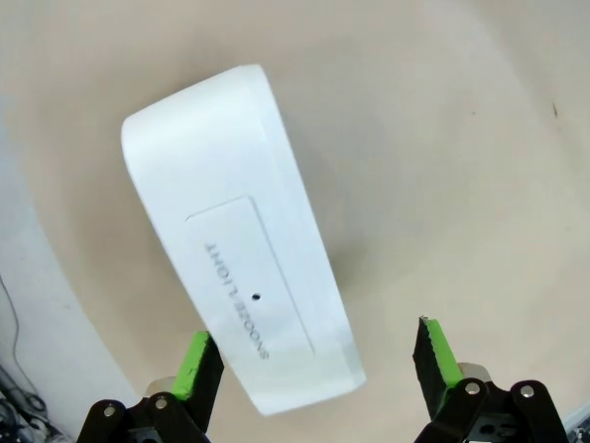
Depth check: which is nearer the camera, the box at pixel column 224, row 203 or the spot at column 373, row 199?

the box at pixel column 224, row 203

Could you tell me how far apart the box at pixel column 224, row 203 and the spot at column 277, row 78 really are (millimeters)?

86 millimetres

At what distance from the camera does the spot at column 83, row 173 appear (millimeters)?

158 millimetres

